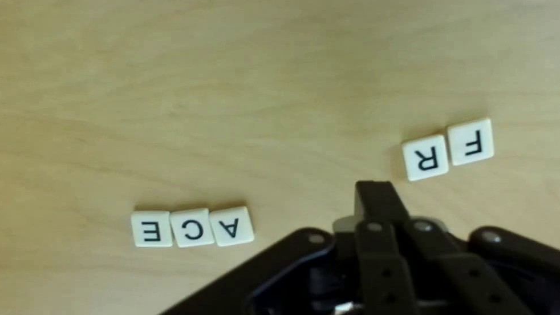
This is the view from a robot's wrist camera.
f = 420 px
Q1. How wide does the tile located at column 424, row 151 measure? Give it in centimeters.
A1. 2 cm

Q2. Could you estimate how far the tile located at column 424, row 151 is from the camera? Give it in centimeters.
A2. 19 cm

